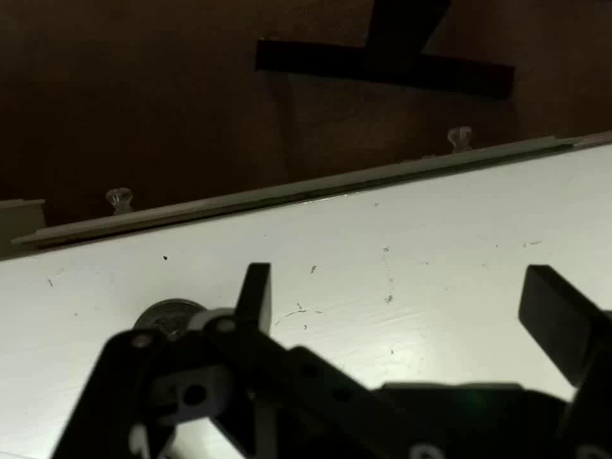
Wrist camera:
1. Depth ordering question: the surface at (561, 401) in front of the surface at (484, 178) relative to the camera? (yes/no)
Yes
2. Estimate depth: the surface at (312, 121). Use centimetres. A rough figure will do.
129
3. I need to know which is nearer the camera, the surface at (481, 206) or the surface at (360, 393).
surface at (360, 393)
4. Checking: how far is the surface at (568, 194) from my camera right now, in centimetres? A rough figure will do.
41
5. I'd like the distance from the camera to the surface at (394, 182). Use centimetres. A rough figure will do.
43
